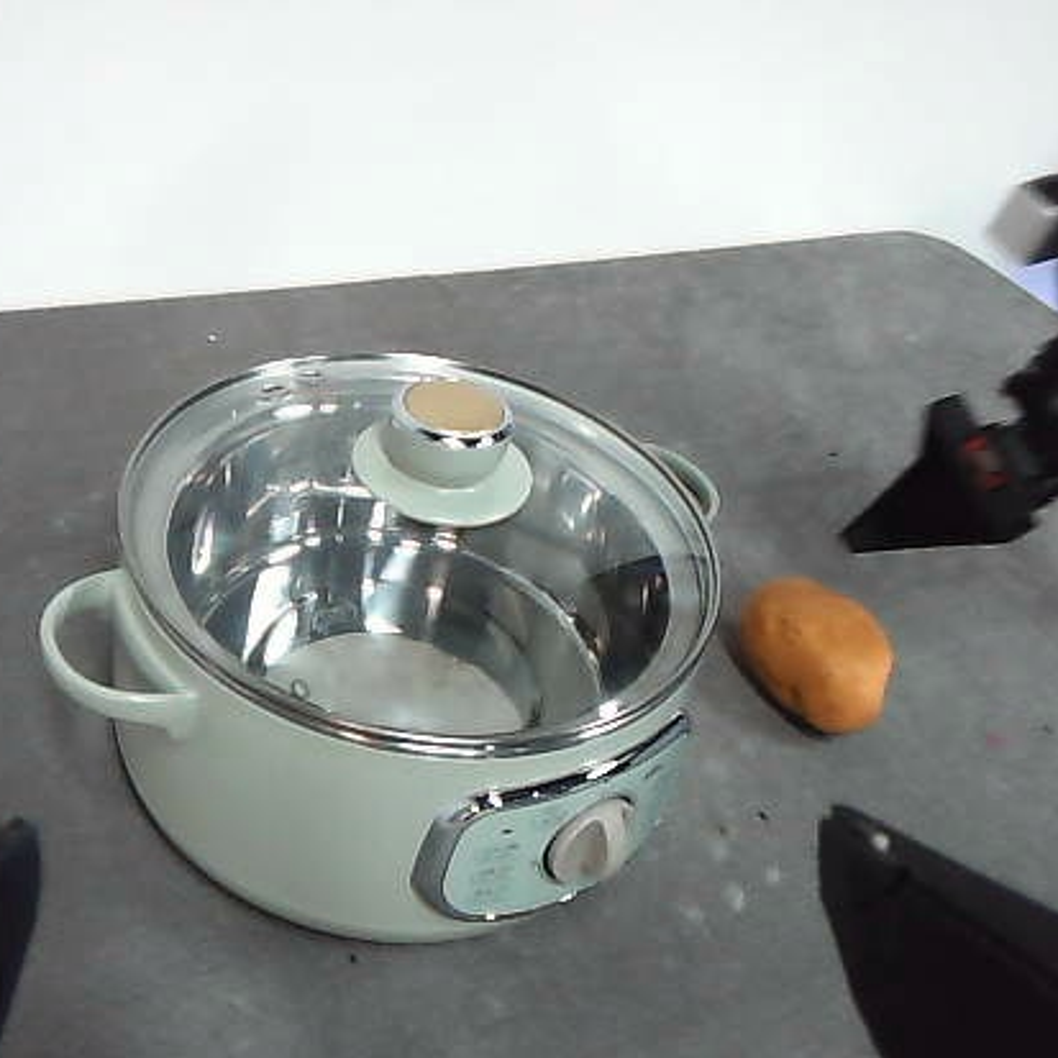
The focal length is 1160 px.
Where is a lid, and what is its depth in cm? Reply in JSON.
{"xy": [416, 552], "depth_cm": 57.0}
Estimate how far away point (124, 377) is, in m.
0.73
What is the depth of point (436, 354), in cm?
81.8
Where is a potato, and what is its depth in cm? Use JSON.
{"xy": [818, 654], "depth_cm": 58.9}
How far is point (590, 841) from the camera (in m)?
0.42
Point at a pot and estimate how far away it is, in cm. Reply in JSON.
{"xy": [408, 603], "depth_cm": 59.0}
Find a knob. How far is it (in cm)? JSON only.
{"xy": [593, 844], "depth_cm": 42.3}
